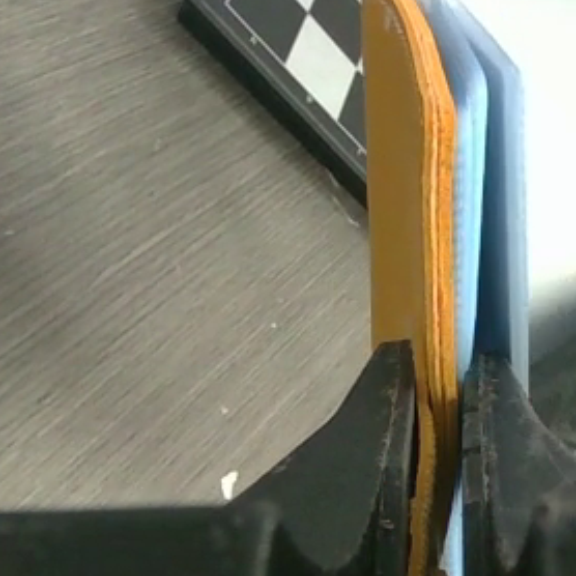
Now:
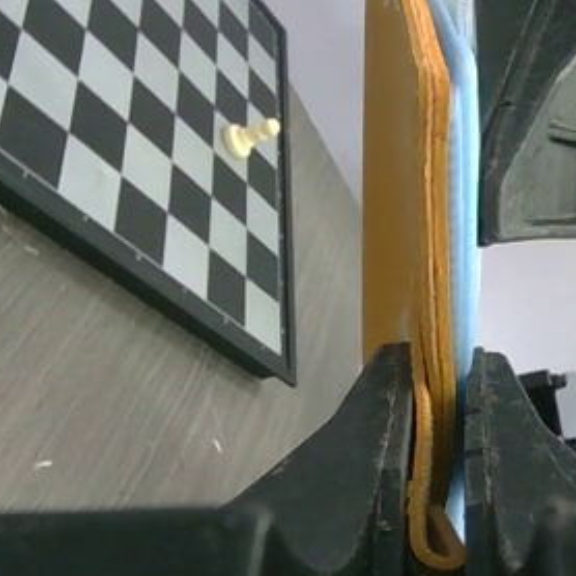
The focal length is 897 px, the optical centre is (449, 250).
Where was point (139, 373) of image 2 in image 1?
hidden
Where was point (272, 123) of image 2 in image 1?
out of view
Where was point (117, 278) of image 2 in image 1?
hidden
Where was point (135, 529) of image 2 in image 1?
on the gripper
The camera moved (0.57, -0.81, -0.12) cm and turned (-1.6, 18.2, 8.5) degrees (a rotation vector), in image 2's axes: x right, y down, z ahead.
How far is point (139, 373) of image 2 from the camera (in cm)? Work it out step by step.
In image 1: hidden, so can't triangulate
Depth by eye ≈ 43.0 cm
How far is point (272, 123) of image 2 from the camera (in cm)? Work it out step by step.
In image 1: out of view, so can't triangulate
Depth by eye ≈ 55.9 cm
